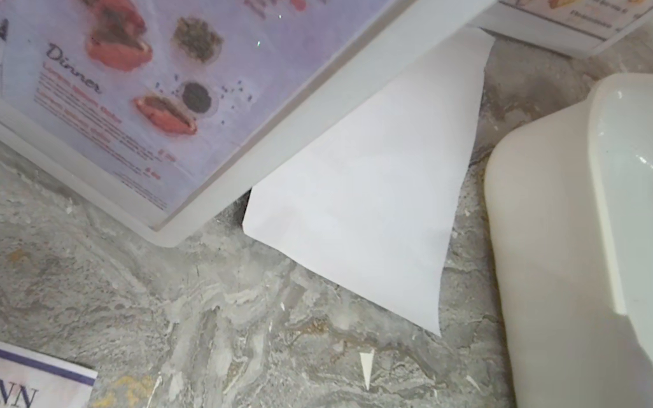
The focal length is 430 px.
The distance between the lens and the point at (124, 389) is 0.16 m.
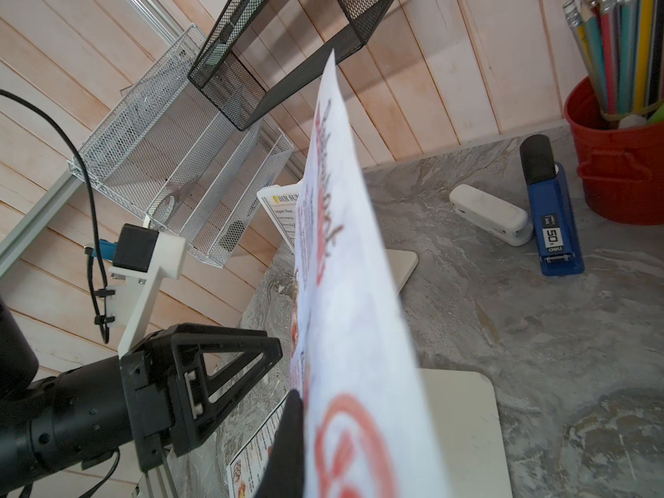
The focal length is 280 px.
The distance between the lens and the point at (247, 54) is 0.57 m.
